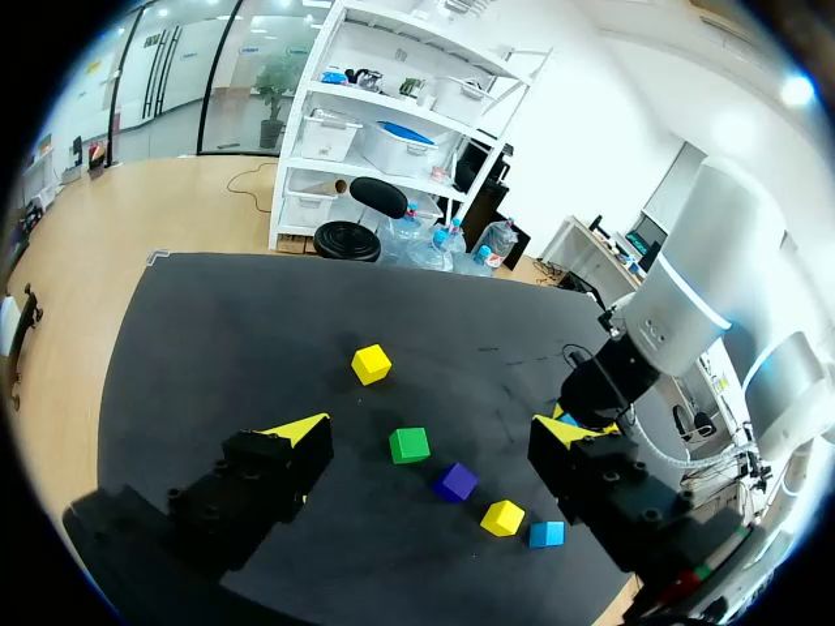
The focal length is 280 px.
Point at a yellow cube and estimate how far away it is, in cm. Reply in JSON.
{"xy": [369, 364], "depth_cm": 28.7}
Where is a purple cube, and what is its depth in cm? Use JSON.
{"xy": [457, 483], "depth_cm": 23.0}
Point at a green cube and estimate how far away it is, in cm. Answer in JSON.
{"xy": [410, 444], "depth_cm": 24.4}
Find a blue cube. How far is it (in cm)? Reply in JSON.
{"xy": [546, 534], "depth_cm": 21.5}
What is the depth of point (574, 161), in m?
1.91
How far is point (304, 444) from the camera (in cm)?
8.0
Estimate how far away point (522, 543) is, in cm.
22.5
